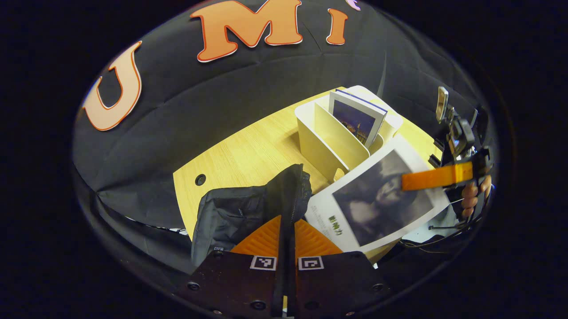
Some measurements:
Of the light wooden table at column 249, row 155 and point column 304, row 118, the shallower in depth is point column 304, row 118.
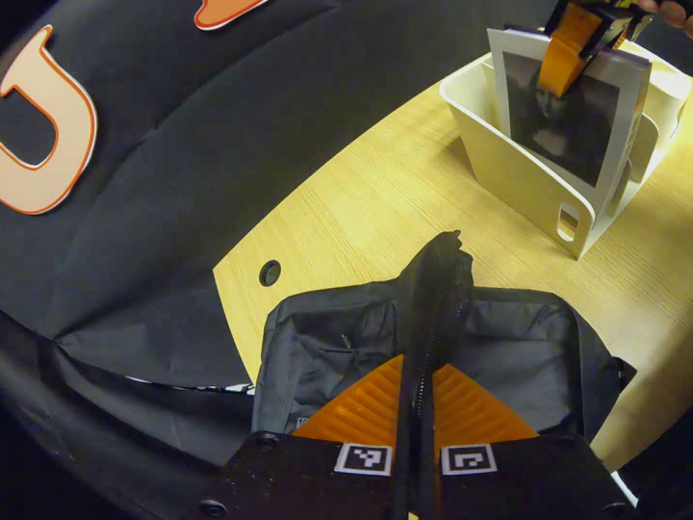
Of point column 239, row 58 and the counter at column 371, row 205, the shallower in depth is point column 239, row 58.
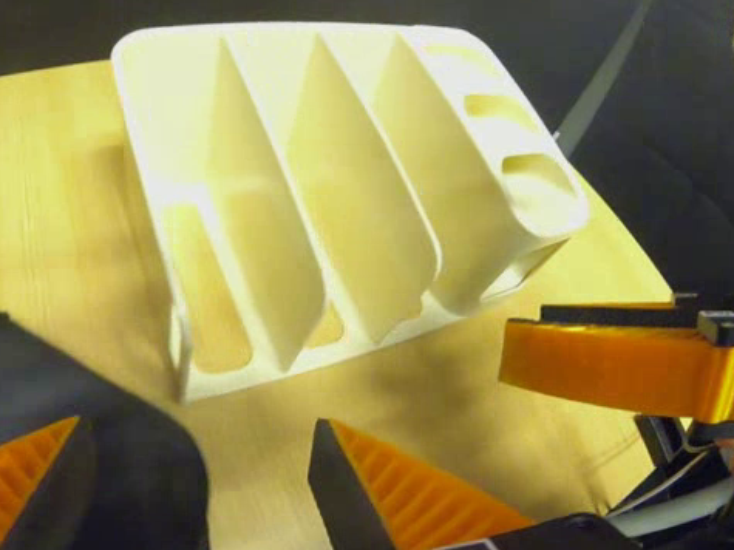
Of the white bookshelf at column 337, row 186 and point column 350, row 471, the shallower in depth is point column 350, row 471.
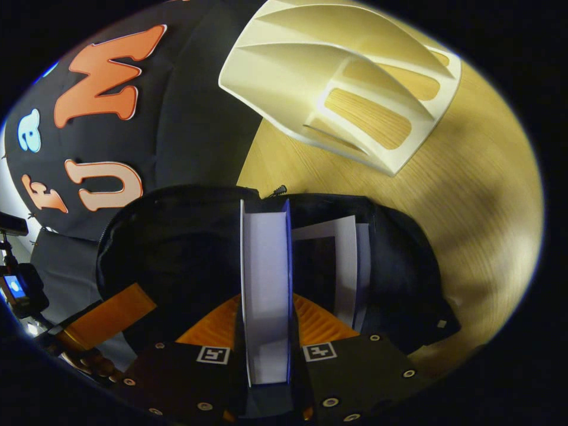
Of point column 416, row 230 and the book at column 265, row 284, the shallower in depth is the book at column 265, row 284.
